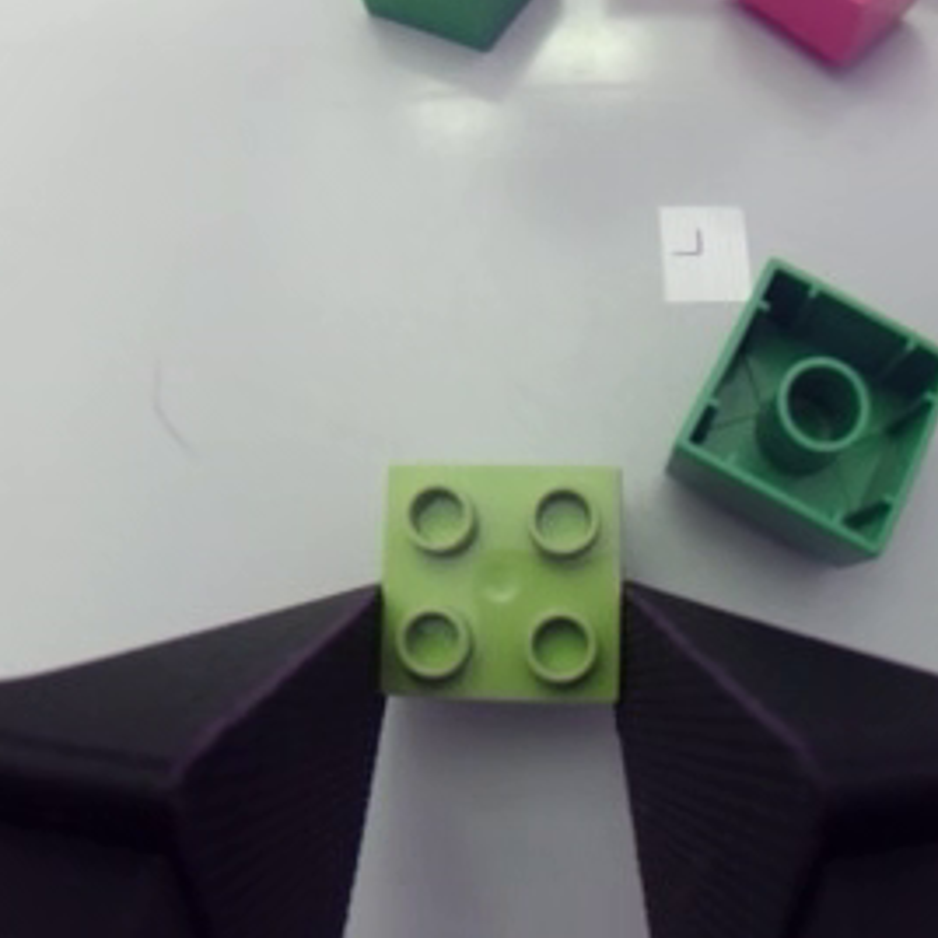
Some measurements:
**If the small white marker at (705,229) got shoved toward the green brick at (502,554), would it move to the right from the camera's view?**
No

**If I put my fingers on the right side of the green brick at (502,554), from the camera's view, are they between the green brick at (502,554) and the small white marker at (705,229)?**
Yes

